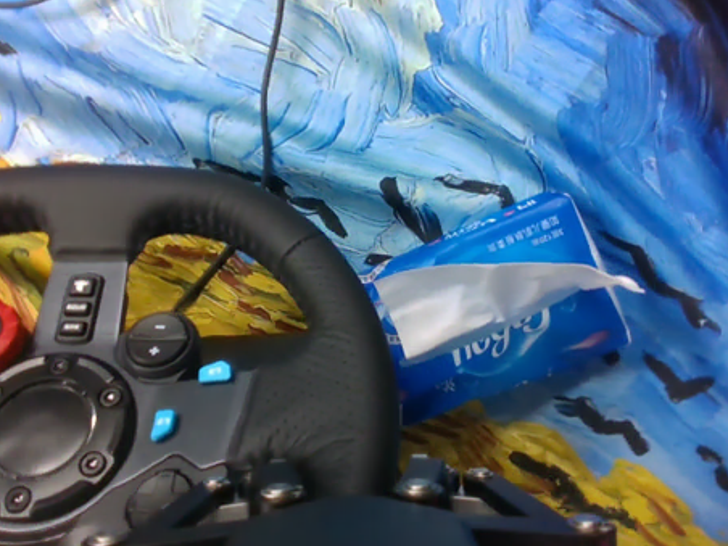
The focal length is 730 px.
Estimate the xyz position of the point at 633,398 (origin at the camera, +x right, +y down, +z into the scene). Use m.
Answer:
(0.169, 0.079, 0.457)

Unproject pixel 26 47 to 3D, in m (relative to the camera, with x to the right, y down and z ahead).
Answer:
(-0.186, -0.124, 0.402)

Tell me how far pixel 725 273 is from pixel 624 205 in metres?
0.08

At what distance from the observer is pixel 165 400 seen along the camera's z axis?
0.938 feet

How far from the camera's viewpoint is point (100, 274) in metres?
0.32

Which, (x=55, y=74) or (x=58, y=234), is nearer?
(x=58, y=234)

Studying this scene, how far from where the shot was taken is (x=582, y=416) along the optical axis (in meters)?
0.46

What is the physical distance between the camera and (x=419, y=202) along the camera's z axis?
0.42 metres

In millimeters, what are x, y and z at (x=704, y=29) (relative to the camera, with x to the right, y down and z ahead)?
(186, -133, 401)

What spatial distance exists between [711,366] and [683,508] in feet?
0.31

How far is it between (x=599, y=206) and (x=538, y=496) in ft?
0.61

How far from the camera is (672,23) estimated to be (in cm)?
40.6

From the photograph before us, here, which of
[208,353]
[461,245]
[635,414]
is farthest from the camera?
[635,414]

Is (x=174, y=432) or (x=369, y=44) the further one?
(x=369, y=44)

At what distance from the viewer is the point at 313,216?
43.1 centimetres

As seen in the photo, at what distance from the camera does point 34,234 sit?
415 mm

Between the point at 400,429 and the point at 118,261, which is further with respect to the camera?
the point at 118,261

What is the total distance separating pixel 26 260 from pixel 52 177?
0.11 metres

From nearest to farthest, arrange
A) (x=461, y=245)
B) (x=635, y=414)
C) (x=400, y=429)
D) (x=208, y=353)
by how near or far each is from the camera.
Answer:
(x=400, y=429), (x=208, y=353), (x=461, y=245), (x=635, y=414)

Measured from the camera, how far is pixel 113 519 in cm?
26.0

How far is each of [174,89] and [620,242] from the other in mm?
274

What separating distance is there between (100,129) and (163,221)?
11.7 centimetres

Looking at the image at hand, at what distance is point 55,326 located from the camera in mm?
308
